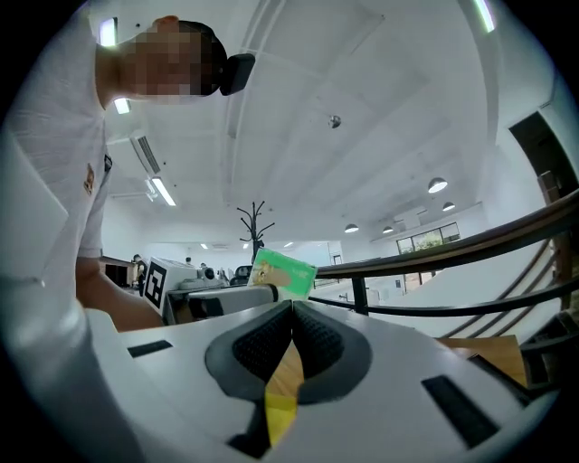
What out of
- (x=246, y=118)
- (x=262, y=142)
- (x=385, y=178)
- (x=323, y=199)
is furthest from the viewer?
(x=323, y=199)

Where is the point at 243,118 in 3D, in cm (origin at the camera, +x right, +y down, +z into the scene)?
(-97.8, -239.5, 231.5)

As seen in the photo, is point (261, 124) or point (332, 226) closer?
point (261, 124)

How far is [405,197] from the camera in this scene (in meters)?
5.621

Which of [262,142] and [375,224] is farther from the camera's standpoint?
[375,224]

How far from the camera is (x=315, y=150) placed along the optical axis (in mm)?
3450

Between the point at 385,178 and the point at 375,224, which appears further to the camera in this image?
the point at 375,224

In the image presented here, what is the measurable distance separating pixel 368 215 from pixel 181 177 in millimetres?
8761

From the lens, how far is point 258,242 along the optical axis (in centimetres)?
150.7

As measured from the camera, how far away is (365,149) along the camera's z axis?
3.400 meters

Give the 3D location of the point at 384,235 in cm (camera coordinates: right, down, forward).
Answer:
(553.7, 25.0, 714.9)

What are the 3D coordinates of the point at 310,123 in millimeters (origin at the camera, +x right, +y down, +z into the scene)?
(473, -2489, 2652)

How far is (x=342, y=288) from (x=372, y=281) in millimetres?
2179

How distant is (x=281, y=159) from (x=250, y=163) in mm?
923

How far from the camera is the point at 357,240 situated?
735.5 centimetres

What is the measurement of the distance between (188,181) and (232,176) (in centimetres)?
151.4

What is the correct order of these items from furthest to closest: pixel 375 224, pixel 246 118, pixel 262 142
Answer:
pixel 375 224 → pixel 262 142 → pixel 246 118

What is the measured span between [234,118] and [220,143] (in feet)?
2.162

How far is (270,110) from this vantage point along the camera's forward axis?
2.269m

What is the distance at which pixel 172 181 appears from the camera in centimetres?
338.8

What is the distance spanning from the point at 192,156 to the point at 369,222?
9.056m

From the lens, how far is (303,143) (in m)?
3.200

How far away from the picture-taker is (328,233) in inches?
269.38
